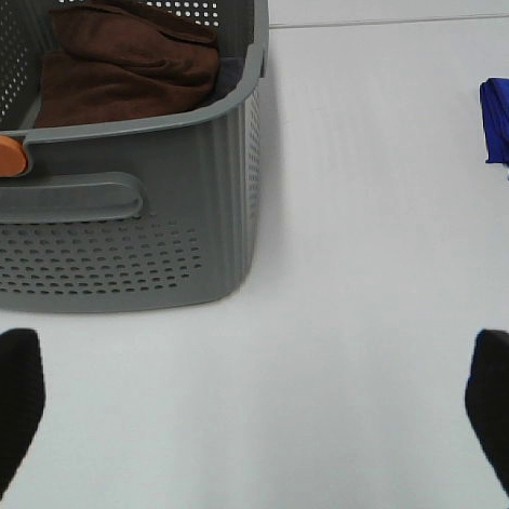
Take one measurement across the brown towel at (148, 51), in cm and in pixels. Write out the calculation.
Actual span ≈ 18.3 cm
Edge pixels: (42, 61), (216, 46)
Apparent span = √((216 - 42)² + (61 - 46)²) = 175 px
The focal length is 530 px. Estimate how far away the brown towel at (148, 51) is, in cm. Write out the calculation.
Depth = focal length · actual span / apparent span = 530 · 18.3 / 175 = 55.4 cm
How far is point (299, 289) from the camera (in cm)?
41.8
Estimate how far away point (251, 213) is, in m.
0.391
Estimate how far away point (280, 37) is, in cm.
65.2
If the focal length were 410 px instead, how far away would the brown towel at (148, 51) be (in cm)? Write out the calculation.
Depth = focal length · actual span / apparent span = 410 · 18.3 / 175 = 42.9 cm
